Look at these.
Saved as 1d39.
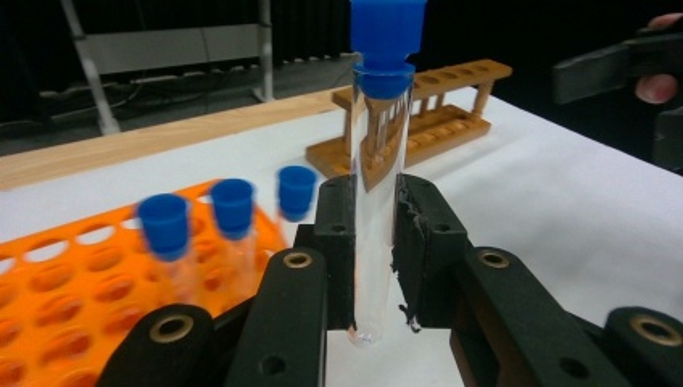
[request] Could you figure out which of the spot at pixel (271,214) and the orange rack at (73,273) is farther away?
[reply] spot at pixel (271,214)
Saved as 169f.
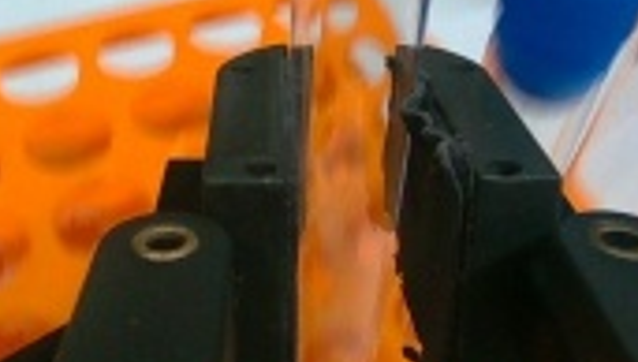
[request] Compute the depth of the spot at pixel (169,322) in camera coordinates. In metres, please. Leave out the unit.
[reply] 0.062
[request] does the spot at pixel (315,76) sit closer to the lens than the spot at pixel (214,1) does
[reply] yes
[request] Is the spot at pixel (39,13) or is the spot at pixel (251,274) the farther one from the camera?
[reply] spot at pixel (39,13)
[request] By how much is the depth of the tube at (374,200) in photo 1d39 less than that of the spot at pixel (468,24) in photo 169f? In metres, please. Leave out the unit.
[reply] 0.201
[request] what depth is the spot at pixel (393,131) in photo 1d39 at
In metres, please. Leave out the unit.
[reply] 0.073
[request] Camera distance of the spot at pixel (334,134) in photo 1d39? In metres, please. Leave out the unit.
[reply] 0.409
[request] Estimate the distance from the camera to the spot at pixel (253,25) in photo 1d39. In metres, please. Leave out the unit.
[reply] 1.667
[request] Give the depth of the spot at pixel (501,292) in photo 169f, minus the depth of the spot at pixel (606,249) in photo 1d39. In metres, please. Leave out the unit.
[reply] -0.219
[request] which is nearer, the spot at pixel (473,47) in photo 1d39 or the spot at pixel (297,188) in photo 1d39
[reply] spot at pixel (297,188) in photo 1d39
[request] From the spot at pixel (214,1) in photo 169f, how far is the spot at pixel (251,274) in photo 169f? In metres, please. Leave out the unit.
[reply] 0.128
